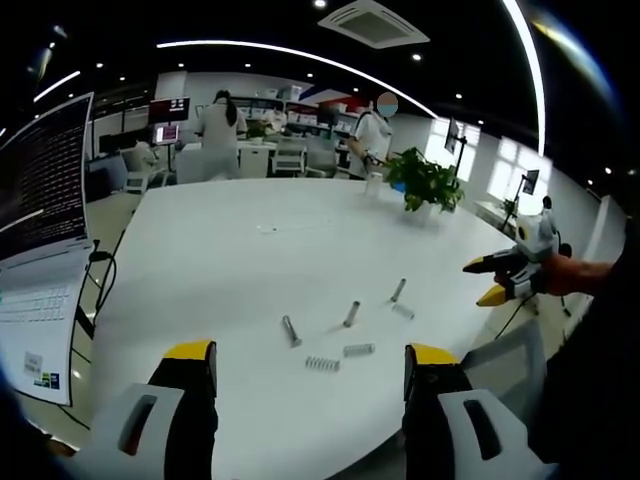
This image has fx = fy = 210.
How far is the spot at (336, 291) away from the spot at (305, 381)?
[1] 11.6 cm [2] 40.9 cm [3] 21.8 cm [4] 6.2 cm
[3]
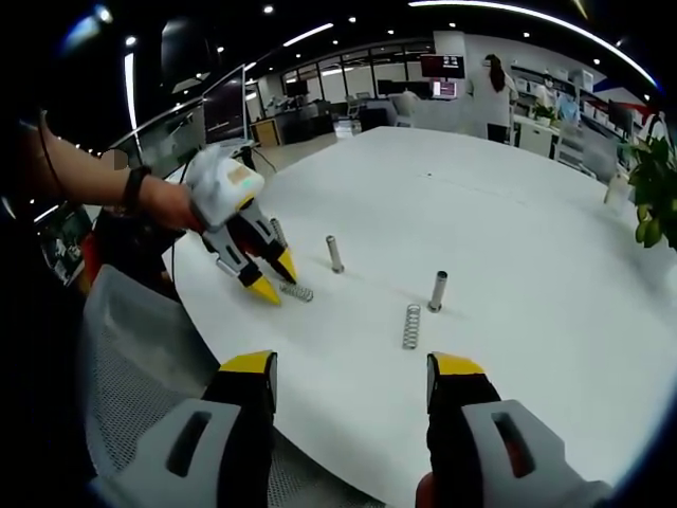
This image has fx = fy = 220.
How far is the spot at (374, 97) away from the spot at (185, 108)?
[1] 505.8 cm [2] 1425.2 cm [3] 301.3 cm [4] 849.0 cm
[1]
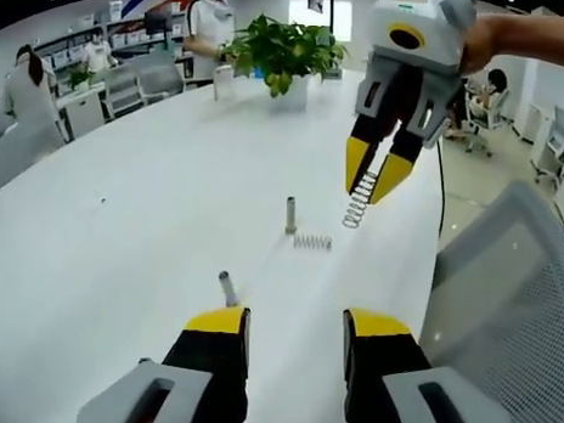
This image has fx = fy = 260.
How far is the spot at (394, 77) away from the spot at (458, 196)?
[1] 205.9 cm [2] 426.7 cm
[1]
